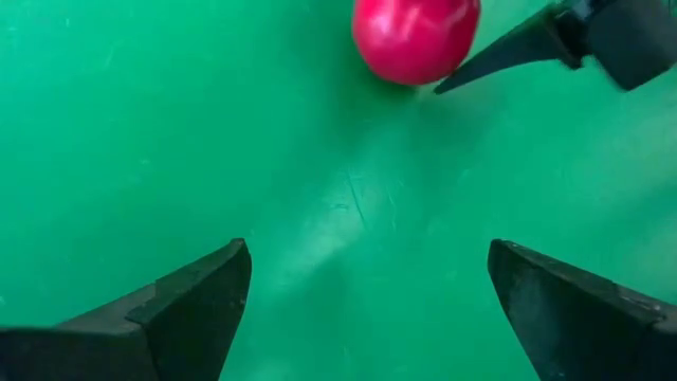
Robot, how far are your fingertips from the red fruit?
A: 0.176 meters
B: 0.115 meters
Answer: B
